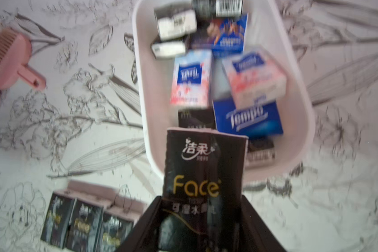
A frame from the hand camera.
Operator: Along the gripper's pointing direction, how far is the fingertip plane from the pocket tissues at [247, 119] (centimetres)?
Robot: ~9.5 cm.
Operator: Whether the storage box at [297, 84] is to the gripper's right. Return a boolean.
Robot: True
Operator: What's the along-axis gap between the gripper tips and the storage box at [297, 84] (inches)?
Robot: ~3.2 in.
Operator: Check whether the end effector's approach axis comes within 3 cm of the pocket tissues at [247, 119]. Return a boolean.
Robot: False
